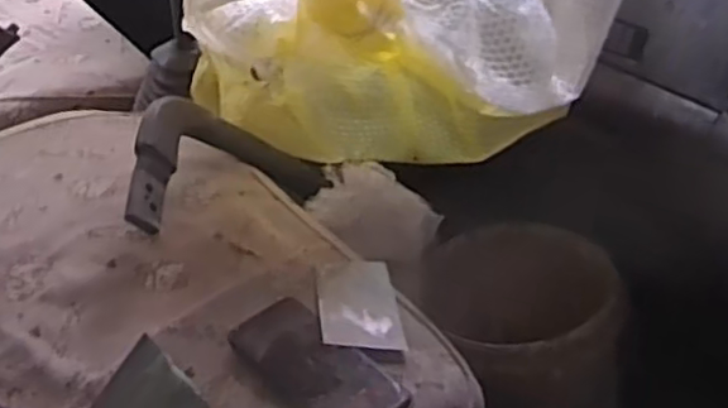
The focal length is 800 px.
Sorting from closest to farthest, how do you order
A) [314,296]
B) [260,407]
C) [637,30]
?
[260,407] → [314,296] → [637,30]

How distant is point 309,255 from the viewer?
805 mm

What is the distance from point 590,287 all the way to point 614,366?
0.10 m

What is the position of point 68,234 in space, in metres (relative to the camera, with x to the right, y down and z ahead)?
(-0.319, 0.033, 0.842)

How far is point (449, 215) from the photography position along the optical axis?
1164 mm

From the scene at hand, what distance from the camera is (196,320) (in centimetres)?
74.2

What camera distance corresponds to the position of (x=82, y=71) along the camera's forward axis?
47.09 inches

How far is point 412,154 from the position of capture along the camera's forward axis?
103.5 cm

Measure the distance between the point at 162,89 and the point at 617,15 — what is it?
0.60m

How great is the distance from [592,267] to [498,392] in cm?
21.2

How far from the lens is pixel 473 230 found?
115.7cm

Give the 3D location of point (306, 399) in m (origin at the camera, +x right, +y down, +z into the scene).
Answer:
(-0.047, 0.156, 0.639)

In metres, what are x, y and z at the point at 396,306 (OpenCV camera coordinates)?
(0.029, 0.095, 0.750)

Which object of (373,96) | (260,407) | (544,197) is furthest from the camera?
(544,197)

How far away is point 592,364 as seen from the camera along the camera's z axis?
3.197ft

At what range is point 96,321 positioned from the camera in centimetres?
75.6

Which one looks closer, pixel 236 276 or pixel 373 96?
pixel 236 276

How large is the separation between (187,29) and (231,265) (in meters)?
0.26

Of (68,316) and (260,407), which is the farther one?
(68,316)

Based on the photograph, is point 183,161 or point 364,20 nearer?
point 364,20

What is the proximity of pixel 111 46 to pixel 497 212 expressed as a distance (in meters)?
0.68

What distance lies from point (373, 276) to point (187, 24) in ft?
1.12

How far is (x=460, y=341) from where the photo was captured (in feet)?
3.22
